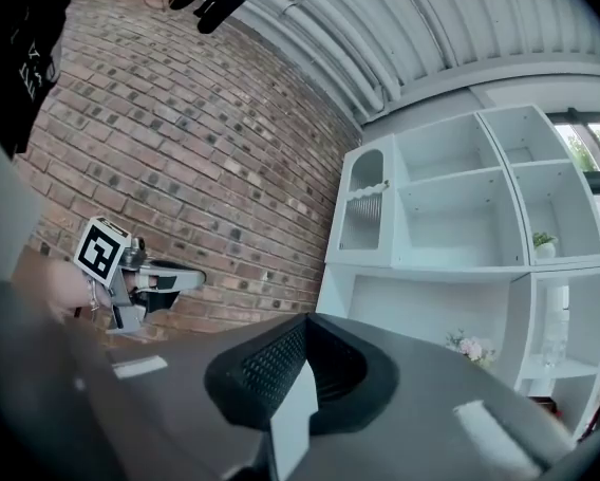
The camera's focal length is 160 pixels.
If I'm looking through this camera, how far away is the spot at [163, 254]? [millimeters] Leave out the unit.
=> 417
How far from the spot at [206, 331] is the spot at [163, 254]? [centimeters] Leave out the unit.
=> 30.3
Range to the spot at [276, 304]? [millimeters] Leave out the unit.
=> 677
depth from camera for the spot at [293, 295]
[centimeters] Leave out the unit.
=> 73.5
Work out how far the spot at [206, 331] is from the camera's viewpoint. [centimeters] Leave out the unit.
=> 48.6
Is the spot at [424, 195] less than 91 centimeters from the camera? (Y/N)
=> Y
